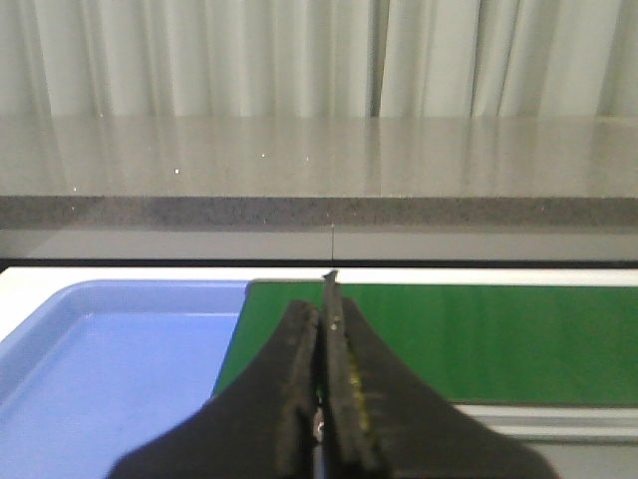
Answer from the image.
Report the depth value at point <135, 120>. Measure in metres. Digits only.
1.110

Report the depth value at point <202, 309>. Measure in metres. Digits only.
0.513

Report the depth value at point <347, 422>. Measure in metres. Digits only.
0.072

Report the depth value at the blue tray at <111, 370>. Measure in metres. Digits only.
0.430

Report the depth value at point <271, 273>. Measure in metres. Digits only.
0.605

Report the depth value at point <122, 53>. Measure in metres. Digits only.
1.089

